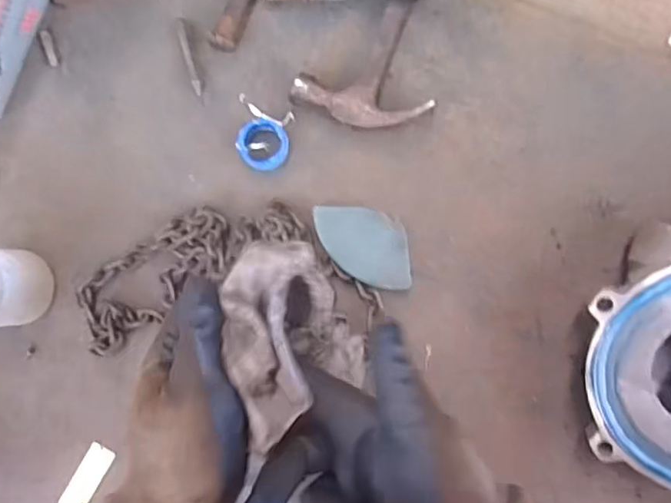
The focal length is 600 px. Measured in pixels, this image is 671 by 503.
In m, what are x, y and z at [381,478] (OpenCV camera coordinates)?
(0.025, 0.126, 0.327)

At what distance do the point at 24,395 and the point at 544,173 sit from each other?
0.569m

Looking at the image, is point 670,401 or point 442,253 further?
point 442,253

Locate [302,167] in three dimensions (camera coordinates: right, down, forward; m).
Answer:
(-0.033, -0.085, 0.600)

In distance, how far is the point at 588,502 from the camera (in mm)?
559

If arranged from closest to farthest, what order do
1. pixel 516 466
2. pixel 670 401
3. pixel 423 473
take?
pixel 423 473, pixel 670 401, pixel 516 466

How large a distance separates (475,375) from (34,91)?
0.536m

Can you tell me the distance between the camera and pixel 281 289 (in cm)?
32.2

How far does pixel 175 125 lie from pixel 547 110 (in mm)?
368

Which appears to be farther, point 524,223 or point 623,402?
point 524,223

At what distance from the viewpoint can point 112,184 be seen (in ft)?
1.995

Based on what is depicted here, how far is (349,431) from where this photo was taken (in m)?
0.347

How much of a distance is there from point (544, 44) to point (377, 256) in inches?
10.57

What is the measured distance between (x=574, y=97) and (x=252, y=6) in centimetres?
33.1

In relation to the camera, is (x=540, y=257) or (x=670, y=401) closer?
(x=670, y=401)

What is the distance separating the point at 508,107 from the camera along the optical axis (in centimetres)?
58.6

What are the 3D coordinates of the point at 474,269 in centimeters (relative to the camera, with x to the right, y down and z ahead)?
(13.5, 1.7, 57.9)

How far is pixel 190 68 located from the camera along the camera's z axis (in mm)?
602

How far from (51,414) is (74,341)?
7.9cm

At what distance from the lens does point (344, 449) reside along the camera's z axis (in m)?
0.348

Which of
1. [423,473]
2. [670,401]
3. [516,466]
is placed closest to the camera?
[423,473]

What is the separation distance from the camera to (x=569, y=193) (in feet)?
1.896

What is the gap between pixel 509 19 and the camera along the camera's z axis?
597mm
